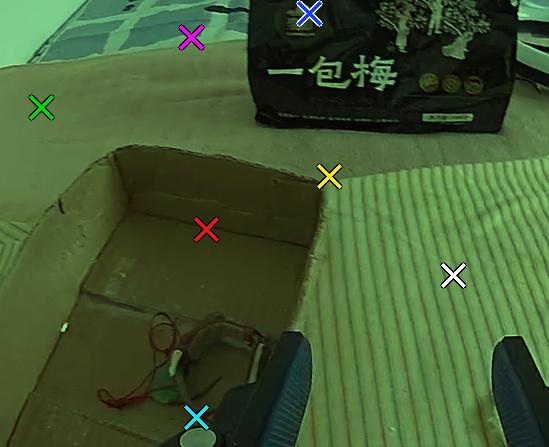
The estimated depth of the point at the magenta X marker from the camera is sixty-two centimetres.
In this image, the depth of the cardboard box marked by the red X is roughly thirty-six centimetres.
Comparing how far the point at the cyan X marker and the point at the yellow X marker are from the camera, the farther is the point at the yellow X marker.
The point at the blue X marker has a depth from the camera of thirty-nine centimetres.
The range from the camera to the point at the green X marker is fifty-two centimetres.
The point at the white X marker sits thirty-one centimetres from the camera.
